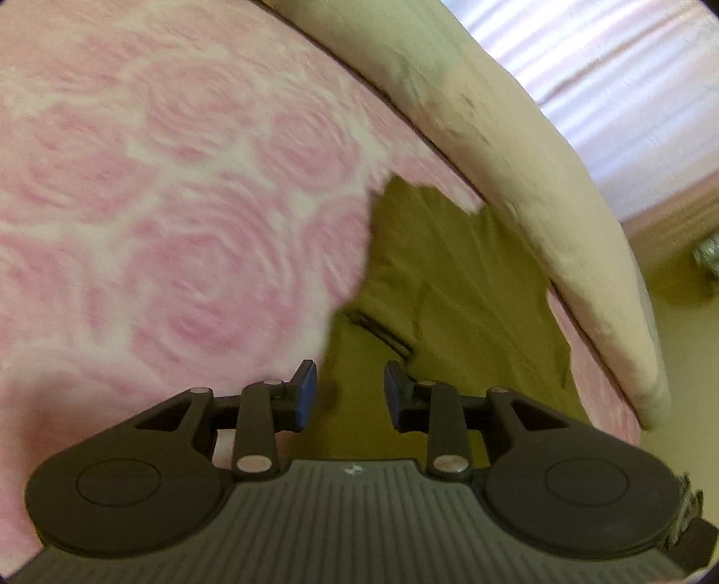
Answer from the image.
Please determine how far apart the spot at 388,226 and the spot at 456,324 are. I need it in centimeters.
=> 11.3
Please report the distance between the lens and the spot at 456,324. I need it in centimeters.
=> 31.0
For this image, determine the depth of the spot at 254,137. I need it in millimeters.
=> 267
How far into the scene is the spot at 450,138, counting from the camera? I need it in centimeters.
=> 41.4
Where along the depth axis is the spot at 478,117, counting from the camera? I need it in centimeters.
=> 40.5
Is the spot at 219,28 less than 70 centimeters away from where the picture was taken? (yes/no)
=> Yes
